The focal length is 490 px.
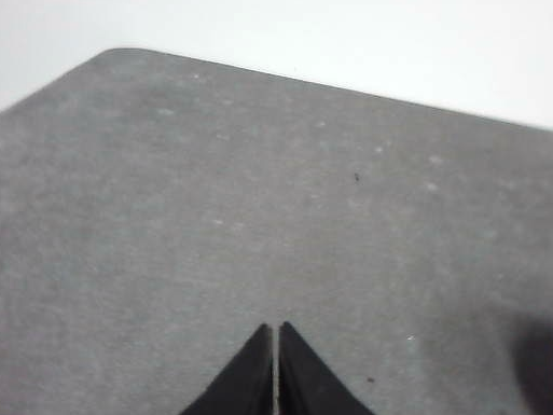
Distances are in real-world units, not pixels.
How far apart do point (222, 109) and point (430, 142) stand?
0.248 m

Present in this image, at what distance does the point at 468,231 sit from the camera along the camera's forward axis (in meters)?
0.424

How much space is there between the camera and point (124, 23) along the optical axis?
2.240 feet

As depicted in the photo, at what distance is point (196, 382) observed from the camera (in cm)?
24.5

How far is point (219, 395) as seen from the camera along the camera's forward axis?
0.086 m

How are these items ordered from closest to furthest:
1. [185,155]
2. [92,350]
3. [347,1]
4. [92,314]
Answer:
[92,350] → [92,314] → [185,155] → [347,1]

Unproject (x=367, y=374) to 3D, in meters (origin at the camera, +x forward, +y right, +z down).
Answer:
(0.269, 0.050, 0.093)

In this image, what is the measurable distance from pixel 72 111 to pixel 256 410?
0.462 m

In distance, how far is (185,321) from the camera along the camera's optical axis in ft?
0.913

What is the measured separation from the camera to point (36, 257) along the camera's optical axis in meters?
0.302

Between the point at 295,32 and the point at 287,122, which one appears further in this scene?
the point at 295,32

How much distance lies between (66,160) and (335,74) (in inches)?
16.30

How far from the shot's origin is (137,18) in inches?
26.71

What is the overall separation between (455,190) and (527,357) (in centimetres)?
21.7

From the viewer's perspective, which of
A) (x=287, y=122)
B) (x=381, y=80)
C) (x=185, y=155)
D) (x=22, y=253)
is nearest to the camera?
(x=22, y=253)

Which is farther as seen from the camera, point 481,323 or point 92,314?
point 481,323

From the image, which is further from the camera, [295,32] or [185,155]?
[295,32]

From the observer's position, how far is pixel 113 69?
24.09 inches

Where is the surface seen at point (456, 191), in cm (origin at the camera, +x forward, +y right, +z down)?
(48.8, 17.9, -1.6)

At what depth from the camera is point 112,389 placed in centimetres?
23.3

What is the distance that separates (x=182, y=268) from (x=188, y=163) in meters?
0.146

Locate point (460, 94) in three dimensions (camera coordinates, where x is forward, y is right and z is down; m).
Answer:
(0.696, 0.259, -0.159)

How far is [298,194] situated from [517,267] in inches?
7.32
